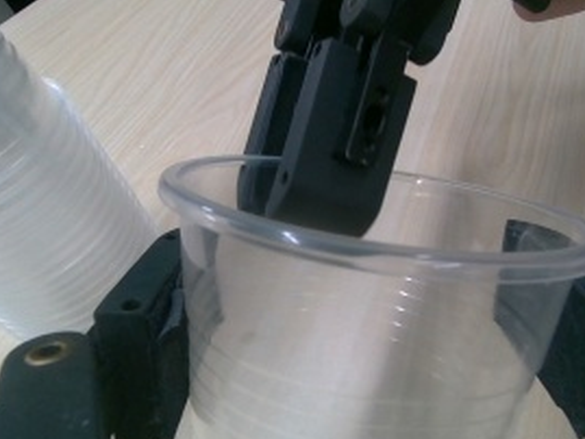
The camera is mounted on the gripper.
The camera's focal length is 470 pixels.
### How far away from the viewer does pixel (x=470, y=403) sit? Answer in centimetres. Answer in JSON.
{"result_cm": 6.4}

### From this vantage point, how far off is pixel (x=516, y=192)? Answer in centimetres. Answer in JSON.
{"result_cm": 20.9}

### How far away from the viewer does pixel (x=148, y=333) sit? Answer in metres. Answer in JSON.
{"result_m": 0.068}

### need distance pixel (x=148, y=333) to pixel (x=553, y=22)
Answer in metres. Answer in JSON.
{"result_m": 0.322}

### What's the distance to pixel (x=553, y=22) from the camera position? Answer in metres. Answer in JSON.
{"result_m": 0.291}

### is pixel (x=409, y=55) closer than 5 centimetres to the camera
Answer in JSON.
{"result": false}

